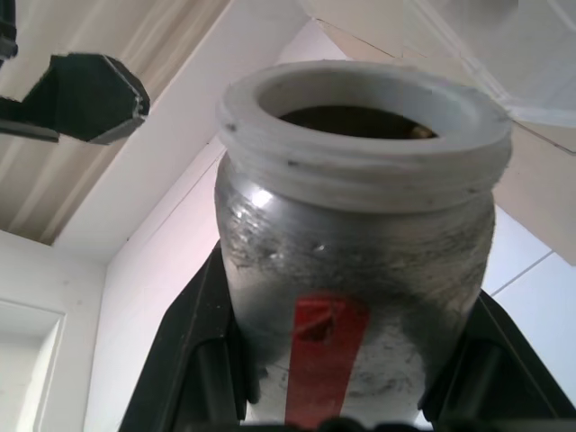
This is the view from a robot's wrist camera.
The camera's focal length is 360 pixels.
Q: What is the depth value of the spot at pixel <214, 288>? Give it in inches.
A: 2.7 in
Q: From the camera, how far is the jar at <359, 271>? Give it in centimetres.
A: 5.3 cm
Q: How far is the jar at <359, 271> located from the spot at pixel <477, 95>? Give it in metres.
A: 0.035 m
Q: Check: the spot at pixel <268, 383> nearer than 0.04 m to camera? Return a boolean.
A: False
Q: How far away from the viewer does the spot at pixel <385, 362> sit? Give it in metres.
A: 0.057 m
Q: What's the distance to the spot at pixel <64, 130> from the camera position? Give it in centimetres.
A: 14.7 cm
